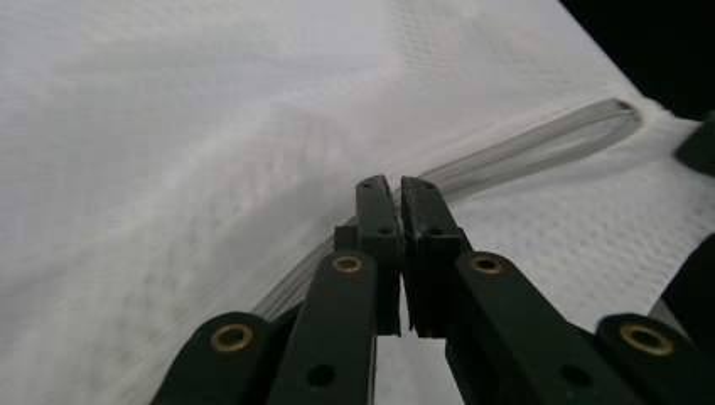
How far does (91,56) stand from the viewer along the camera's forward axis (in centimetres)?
14.0

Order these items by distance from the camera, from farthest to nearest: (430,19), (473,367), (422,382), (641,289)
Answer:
(430,19) → (641,289) → (422,382) → (473,367)

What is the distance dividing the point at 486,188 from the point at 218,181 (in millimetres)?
122

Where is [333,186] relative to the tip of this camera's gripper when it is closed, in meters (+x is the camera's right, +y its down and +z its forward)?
(-0.020, -0.009, 0.042)

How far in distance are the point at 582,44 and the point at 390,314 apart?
401 millimetres

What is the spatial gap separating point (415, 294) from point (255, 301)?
0.183 feet

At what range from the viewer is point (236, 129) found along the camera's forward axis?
154 mm

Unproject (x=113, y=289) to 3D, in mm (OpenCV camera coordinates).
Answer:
(-66, 23, 99)

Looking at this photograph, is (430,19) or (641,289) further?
(430,19)

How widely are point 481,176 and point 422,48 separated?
4.07 inches

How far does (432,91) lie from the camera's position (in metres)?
0.21

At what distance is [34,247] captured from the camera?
9.5 centimetres

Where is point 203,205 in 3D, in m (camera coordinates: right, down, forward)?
(-0.053, 0.001, 0.126)

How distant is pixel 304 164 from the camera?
6.12 inches

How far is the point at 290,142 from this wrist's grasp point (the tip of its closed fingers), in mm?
69

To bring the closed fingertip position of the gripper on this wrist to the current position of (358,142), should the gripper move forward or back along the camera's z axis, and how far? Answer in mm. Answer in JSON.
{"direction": "forward", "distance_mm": 61}

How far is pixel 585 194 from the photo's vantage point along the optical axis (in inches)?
7.46

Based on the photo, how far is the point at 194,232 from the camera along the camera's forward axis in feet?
0.39

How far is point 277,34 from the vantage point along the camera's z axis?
0.18m

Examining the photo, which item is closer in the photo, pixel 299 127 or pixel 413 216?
pixel 413 216

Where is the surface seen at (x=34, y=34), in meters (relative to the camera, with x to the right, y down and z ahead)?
(-0.116, -0.060, 0.131)

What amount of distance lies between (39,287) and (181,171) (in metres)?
0.05

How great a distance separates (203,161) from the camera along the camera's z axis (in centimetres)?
13.8

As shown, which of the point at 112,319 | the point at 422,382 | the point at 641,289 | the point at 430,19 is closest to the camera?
the point at 112,319

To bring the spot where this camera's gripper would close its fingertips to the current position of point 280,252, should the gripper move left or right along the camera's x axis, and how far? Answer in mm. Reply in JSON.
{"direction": "left", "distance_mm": 37}
